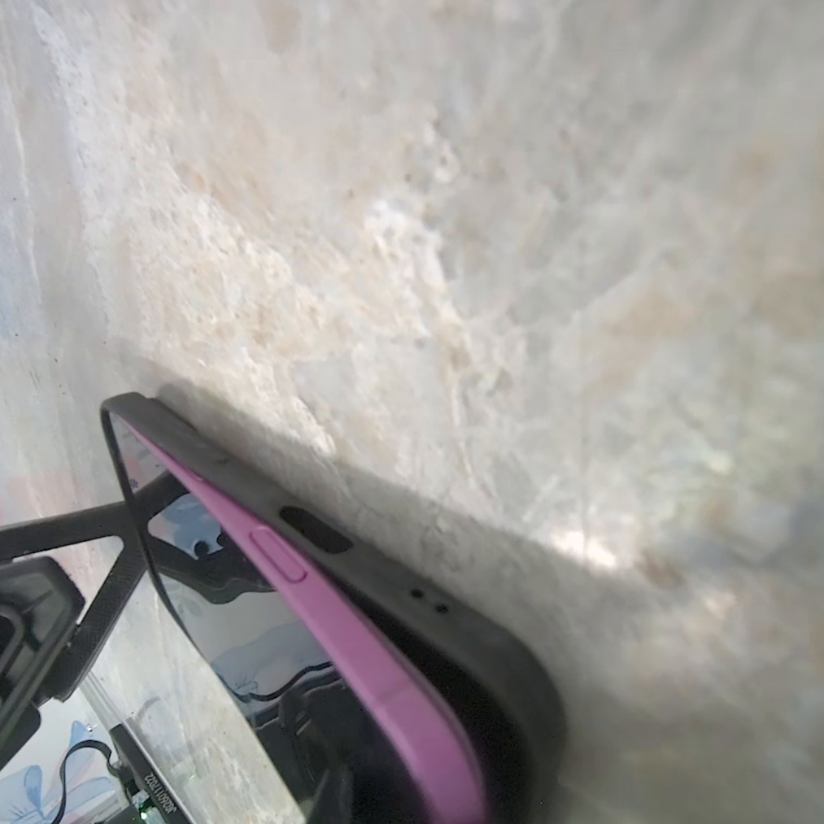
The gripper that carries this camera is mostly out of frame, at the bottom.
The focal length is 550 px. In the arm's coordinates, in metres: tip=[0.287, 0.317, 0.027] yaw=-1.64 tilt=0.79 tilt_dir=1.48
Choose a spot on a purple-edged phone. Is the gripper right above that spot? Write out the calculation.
Purple-edged phone: at (276, 668)
Spot straight below the gripper: (462, 742)
Gap right in the picture ≈ -0.034 m
Gap up in the picture ≈ 0.008 m
Picture right, in the arm's axes = (cos(yaw), sin(yaw)) = (cos(-1.64), sin(-1.64)) = (-0.069, -0.998)
Picture up, in the arm's axes = (-sin(yaw), cos(yaw)) = (0.998, -0.069)
Move = gap right × picture right + gap up × picture up = -0.034 × (-0.069, -0.998) + 0.008 × (0.998, -0.069) = (0.010, 0.033) m
Goal = tip + move = (0.287, 0.317) + (0.010, 0.033) = (0.297, 0.350) m
Distance to move = √(0.010² + 0.033²) = 0.034 m
Lined up (within 0.02 m)? 0.034 ≥ 0.02, so no
